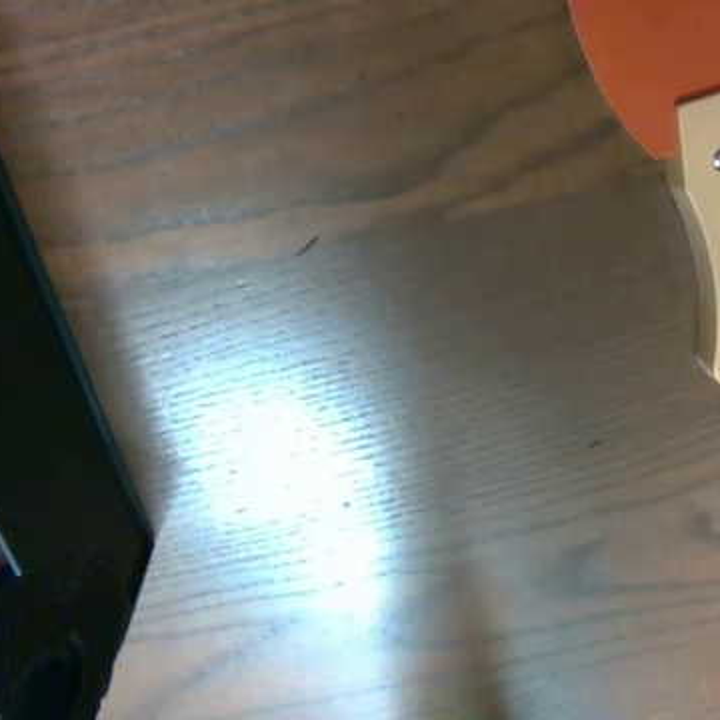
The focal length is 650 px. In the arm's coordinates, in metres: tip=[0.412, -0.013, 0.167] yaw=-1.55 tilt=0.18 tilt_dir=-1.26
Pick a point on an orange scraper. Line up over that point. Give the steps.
Orange scraper: at (699, 61)
Spot straight below the gripper: (355, 280)
Error right in the image ≈ 0.123 m
Error up in the image ≈ 0.082 m
Image right, in the arm's axes = (cos(yaw), sin(yaw)) = (cos(-1.55), sin(-1.55)) = (0.021, -1.000)
Image up, in the arm's axes = (-sin(yaw), cos(yaw)) = (1.000, 0.021)
Move = error right × image right + error up × image up = 0.123 × (0.021, -1.000) + 0.082 × (1.000, 0.021) = (0.085, -0.121) m
New position = tip + move = (0.412, -0.013) + (0.085, -0.121) = (0.497, -0.134) m
Length of the move = √(0.085² + (-0.121)²) = 0.148 m
Already lined up (within 0.02 m)? 0.148 ≥ 0.02, so no
